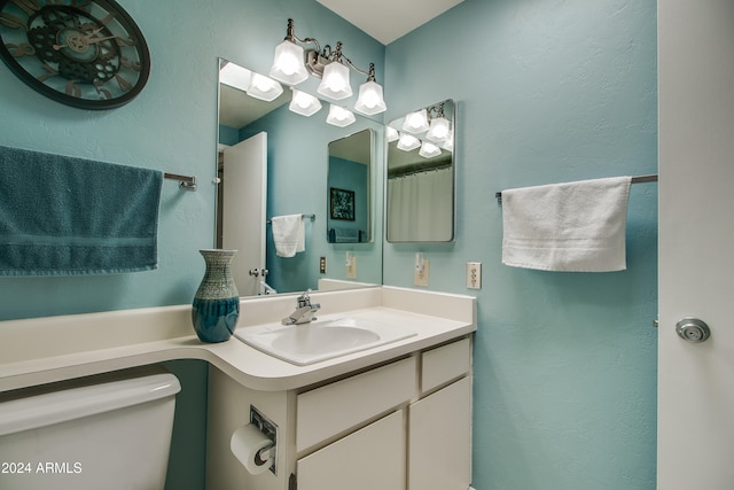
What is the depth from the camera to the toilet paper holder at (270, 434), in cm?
86.7
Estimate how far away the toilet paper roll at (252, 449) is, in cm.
86.0
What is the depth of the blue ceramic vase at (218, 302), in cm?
106.1
